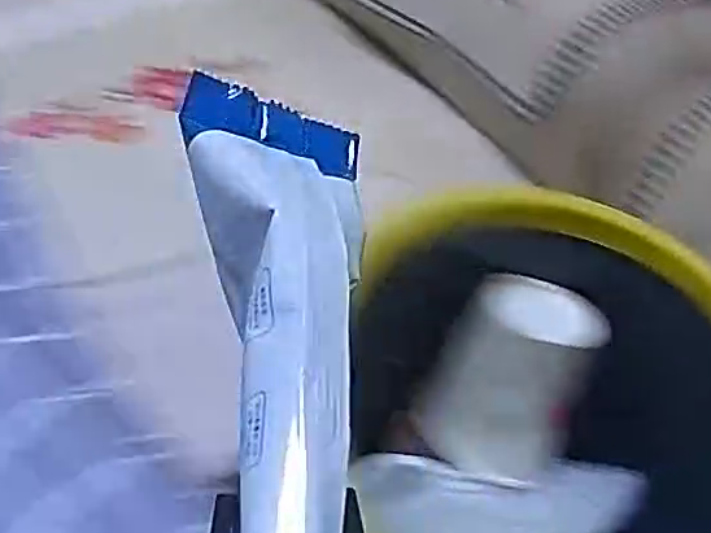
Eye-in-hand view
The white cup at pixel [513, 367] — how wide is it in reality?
6.7 centimetres.
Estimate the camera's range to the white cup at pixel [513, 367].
35.2 centimetres.
